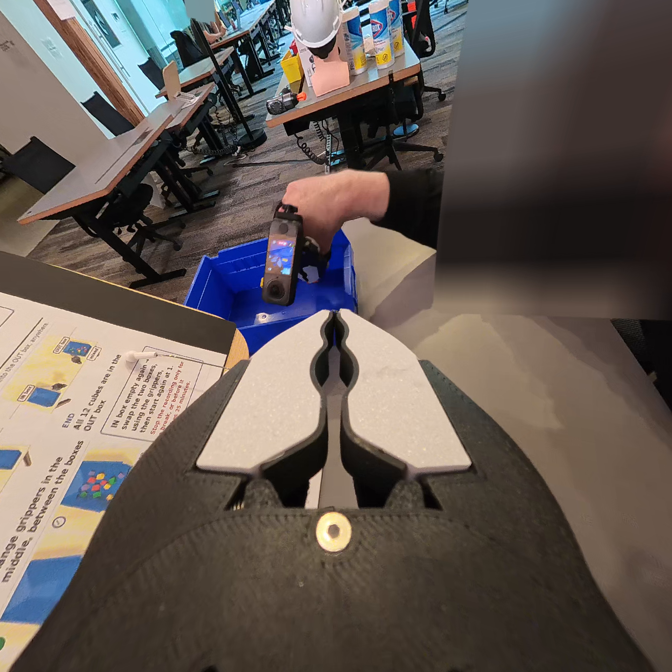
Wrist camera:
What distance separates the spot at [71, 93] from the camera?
about 4.673 metres
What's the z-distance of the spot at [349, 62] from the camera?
about 1.359 metres
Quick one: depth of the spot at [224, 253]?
about 0.559 metres
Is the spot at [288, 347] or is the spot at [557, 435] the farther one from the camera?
the spot at [557, 435]
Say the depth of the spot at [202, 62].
about 3.674 metres
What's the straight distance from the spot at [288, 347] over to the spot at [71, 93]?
about 7.499 metres
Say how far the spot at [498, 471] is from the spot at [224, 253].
about 0.591 metres
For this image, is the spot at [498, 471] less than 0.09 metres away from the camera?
yes
